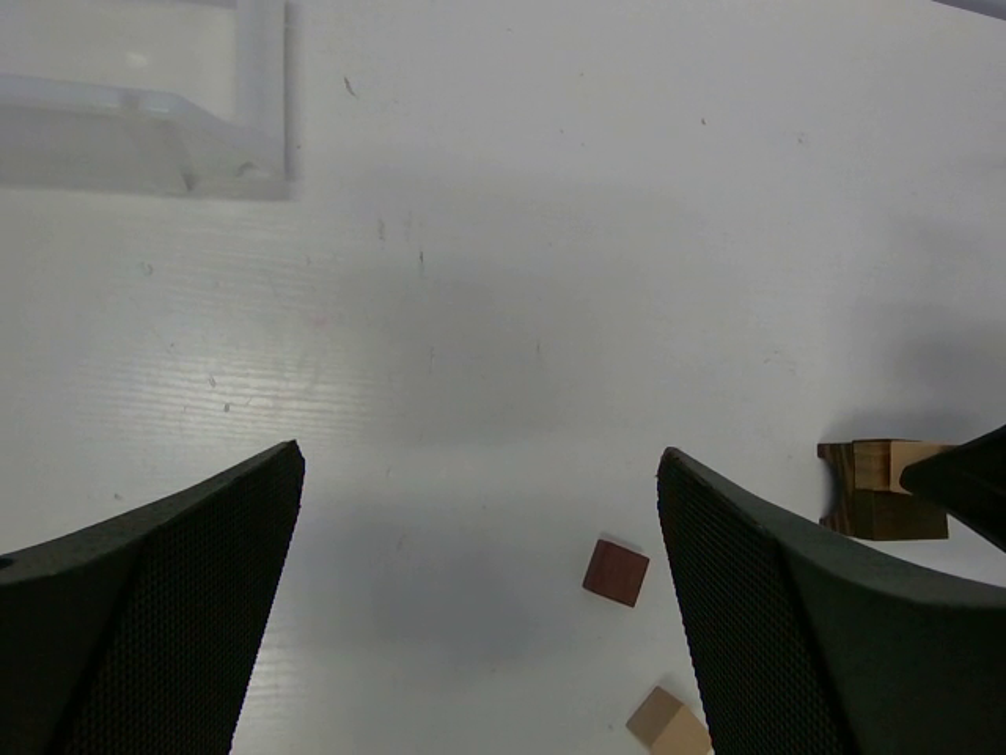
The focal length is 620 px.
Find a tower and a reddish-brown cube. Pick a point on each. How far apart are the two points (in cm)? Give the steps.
Tower: at (879, 489), depth: about 37.1 cm
Reddish-brown cube: at (613, 571), depth: about 34.9 cm
Offset in the image plane: about 17.2 cm
Depth offset = 37.1 - 34.9 = 2.2 cm
Straight-line distance = sqrt(offset in the image plane^2 + depth offset^2) = sqrt(17.2^2 + 2.2^2) = 17.3 cm
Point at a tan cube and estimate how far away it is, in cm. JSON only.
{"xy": [668, 725], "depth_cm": 33.1}
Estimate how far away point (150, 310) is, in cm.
31.4
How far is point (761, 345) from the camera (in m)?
0.411
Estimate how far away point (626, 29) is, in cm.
41.3
